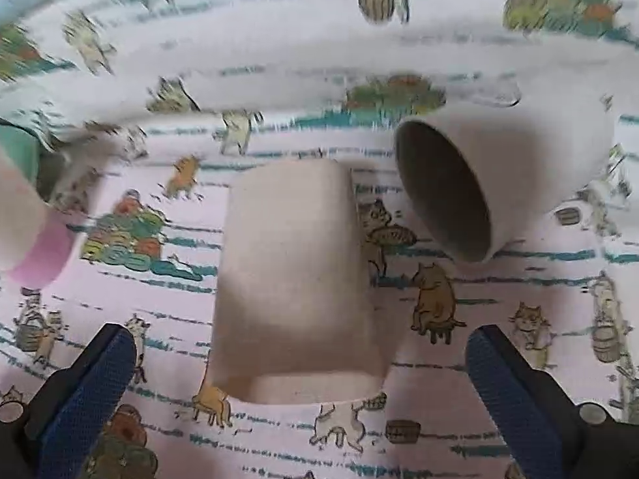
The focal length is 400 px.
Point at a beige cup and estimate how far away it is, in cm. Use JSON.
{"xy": [294, 286], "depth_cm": 14.9}
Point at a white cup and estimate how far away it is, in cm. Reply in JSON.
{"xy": [497, 176], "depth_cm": 15.2}
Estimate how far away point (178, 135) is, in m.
0.31
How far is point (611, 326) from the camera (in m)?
0.16
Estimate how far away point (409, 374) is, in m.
0.18
